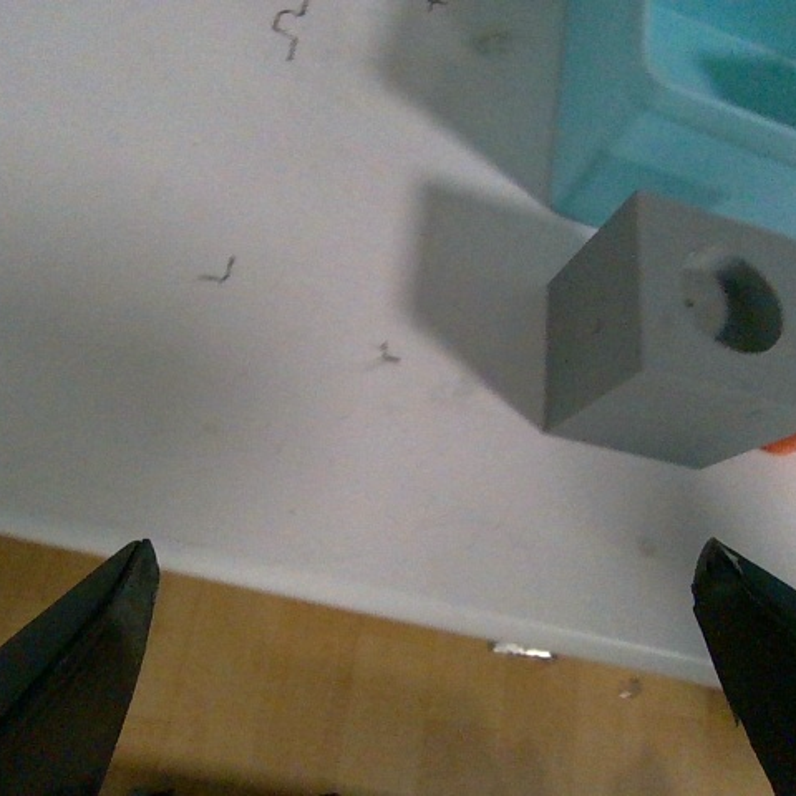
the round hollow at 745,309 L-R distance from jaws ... Right by 6.6 inches
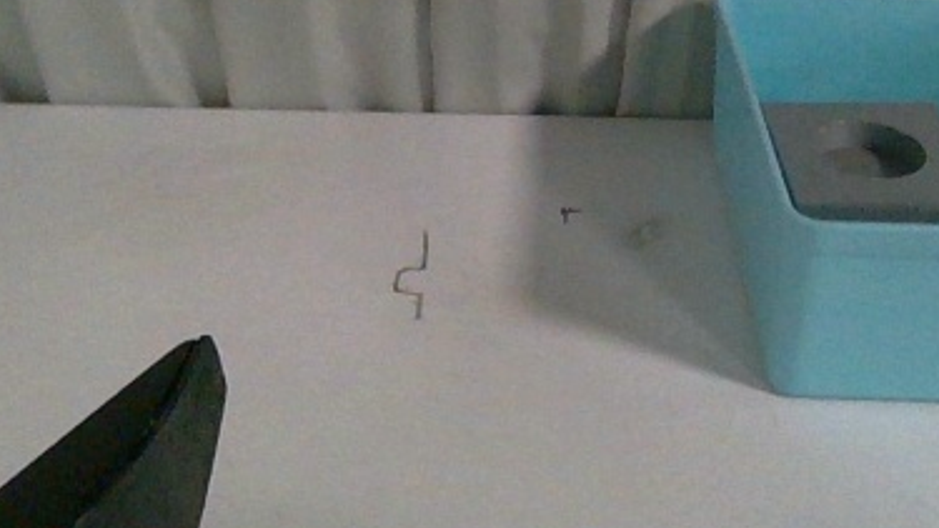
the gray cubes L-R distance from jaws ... Right by 6.5 inches
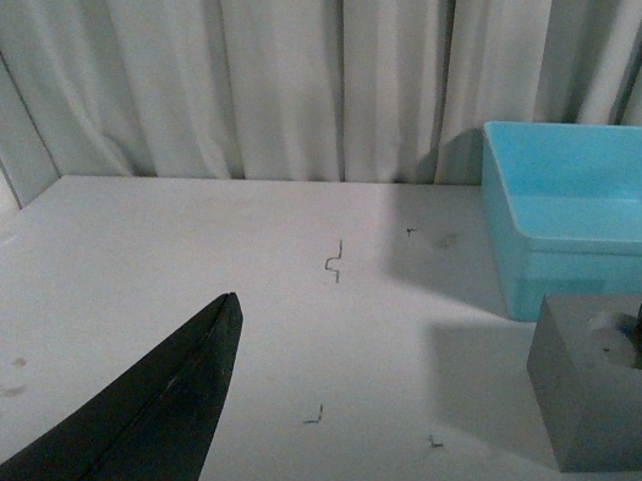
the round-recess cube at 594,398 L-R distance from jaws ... Right by 4.5 inches
